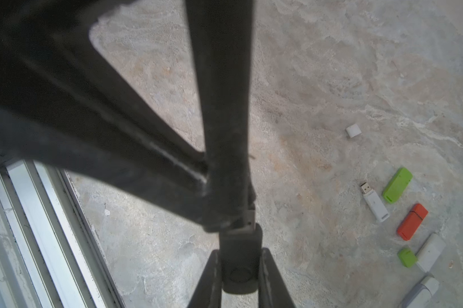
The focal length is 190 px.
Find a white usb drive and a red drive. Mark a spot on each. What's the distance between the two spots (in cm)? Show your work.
White usb drive: at (372, 199), depth ≈ 28.2 cm
Red drive: at (417, 214), depth ≈ 28.3 cm
Offset across the image ≈ 7.1 cm
Depth offset = 28.3 - 28.2 = 0.1 cm
Straight-line distance = sqrt(offset across the image^2 + depth offset^2) = sqrt(7.1^2 + 0.1^2) = 7.1 cm
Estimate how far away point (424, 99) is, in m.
0.334
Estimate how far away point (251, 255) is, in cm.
8.6
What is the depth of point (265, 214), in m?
0.271
